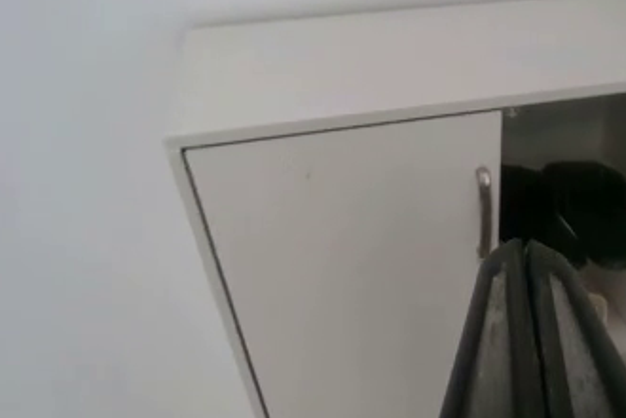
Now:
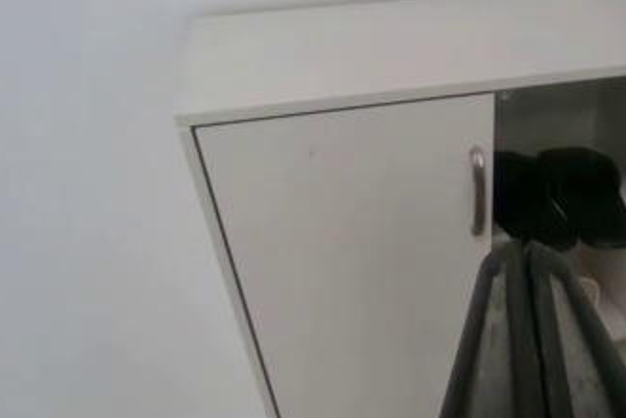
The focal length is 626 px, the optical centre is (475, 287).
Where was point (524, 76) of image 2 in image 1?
[533, 93]
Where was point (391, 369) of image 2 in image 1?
[393, 393]
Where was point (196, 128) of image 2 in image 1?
[186, 150]
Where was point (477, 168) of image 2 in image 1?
[483, 187]
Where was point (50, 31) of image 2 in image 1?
[39, 43]
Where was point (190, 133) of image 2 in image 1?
[180, 156]
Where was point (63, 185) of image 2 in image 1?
[54, 201]
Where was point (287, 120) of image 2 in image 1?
[283, 140]
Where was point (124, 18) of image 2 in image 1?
[116, 29]
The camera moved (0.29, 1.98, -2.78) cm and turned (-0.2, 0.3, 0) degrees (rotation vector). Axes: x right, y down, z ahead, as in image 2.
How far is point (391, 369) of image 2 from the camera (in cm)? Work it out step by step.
In image 1: (393, 393)
Lens distortion: small
Without the rotation = (393, 393) rotated by (0.2, -0.3, 0) degrees = (390, 391)
Disparity in y = 391 - 369 = 22 px
Pixels from centre = 391 - 287 = 104 px
Depth = (focal length * move down - pixels from centre * move ahead) / disparity = (626 * 1.98 - 104 * (-2.78)) / 22 = (1239.48 - (-289.12)) / 22 = 1528.6 / 22 = 69.5 cm
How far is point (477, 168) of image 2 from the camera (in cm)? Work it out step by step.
In image 1: (483, 187)
Lens distortion: small
Without the rotation = (483, 187) rotated by (0.2, -0.3, 0) degrees = (480, 185)
Disparity in y = 185 - 168 = 17 px
Pixels from centre = 185 - 287 = -102 px
Depth = (focal length * move down - pixels from centre * move ahead) / disparity = (626 * 1.98 - (-102) * (-2.78)) / 17 = (1239.48 - 283.56) / 17 = 955.92 / 17 = 56.2 cm
